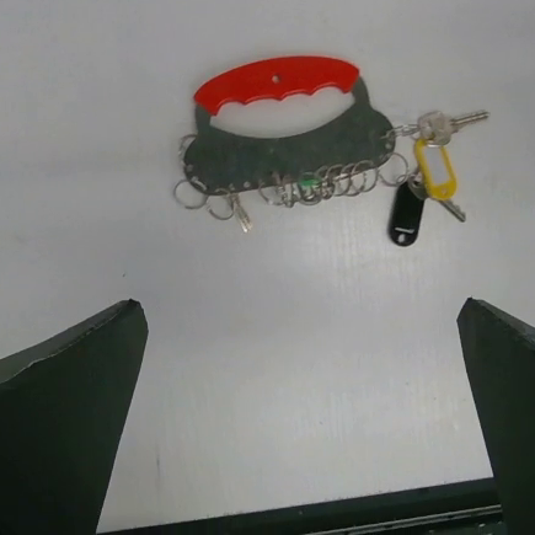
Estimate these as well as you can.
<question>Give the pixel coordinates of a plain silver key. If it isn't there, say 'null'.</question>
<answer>(x=447, y=127)</answer>
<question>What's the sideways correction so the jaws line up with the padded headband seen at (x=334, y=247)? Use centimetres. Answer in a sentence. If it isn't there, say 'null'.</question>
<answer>null</answer>
